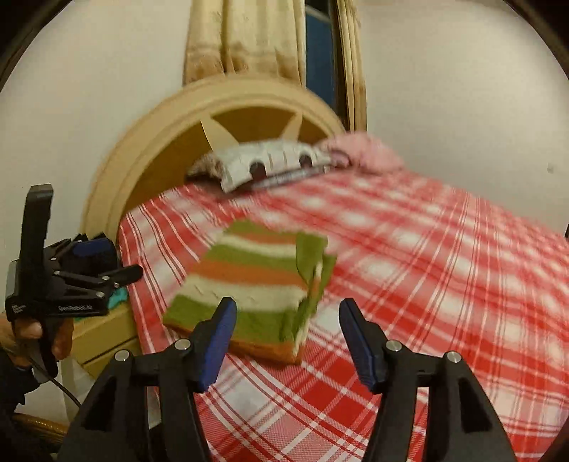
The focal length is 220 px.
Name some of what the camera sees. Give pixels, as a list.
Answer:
- low cabinet [107,334]

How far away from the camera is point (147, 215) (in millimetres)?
666

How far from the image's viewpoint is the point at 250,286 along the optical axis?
0.31 meters

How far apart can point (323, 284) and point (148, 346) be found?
0.997ft

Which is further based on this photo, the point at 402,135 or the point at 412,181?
the point at 402,135

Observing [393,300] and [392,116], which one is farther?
[392,116]

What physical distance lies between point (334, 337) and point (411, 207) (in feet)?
2.00

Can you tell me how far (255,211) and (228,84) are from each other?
707 mm

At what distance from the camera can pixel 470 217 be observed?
2.071ft

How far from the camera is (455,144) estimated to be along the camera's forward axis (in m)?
1.30

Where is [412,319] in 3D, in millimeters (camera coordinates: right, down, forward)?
(201, 120, 290)

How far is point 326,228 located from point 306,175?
1.590ft

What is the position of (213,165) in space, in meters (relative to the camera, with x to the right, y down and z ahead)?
(-0.274, -0.298, 0.756)

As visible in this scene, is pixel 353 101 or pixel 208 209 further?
pixel 353 101

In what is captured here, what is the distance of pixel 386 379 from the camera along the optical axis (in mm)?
67

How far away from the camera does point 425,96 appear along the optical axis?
1269 mm

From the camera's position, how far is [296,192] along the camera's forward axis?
30.43 inches

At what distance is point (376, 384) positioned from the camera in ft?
0.22
